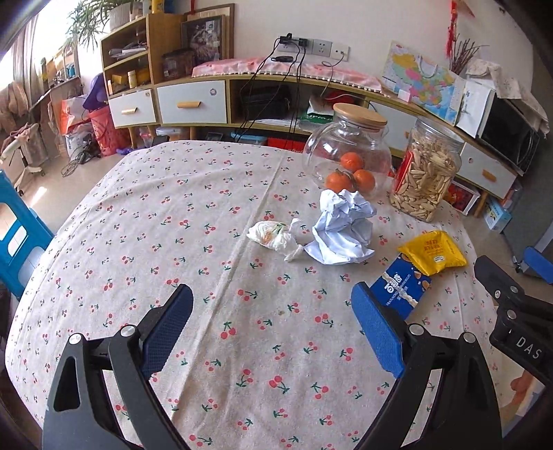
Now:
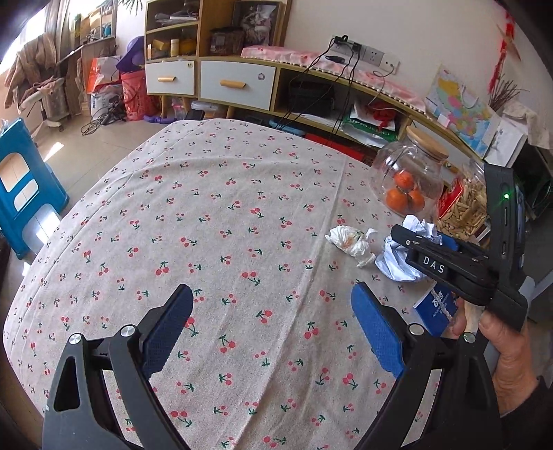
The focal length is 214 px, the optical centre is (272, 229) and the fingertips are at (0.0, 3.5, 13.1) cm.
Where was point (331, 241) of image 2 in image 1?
[252, 239]
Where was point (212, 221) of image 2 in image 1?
[147, 238]
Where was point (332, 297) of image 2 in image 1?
[253, 295]
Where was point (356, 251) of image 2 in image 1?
[276, 245]
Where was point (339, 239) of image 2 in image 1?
[257, 235]
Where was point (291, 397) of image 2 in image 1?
[211, 398]
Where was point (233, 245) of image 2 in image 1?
[161, 257]
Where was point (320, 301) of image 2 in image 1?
[238, 300]
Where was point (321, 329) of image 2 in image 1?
[238, 329]
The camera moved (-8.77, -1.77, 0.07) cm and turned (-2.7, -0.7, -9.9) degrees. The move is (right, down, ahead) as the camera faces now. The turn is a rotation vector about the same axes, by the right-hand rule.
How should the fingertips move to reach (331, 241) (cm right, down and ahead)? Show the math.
In image 1: (252, 239)
Lens distortion: small
Without the rotation = (252, 239) rotated by (2.7, 0.7, 9.9) degrees = (254, 226)
Disparity in x = 254 - 331 = -77 px
Pixels from centre = 254 - 272 = -18 px
Depth = (focal length × move right - pixels from centre × move ahead) / disparity = (214 × (-8.77) - (-18) × 0.07) / (-77) = (-1876.78 - (-1.26)) / (-77) = -1875.52 / (-77) = 24.4 cm
Right of the camera ≈ 7.0 cm
Down from the camera ≈ 1.4 cm
Offset = (right, down, depth) - fingertips = (7.0, 1.4, 24.4) - (0.0, 3.5, 13.1) = (7.0, -2.1, 11.3) cm
If I closed now, would that point be between the fingertips? no
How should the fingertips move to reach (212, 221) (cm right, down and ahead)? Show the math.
In image 1: (147, 238)
Lens distortion: too large to triangulate
Estimated depth ≈ 24.2 cm
Right of the camera ≈ -7.0 cm
Down from the camera ≈ -1.0 cm
Offset = (right, down, depth) - fingertips = (-7.0, -1.0, 24.2) - (0.0, 3.5, 13.1) = (-7.0, -4.5, 11.1) cm
If I closed now, would that point be between the fingertips? no
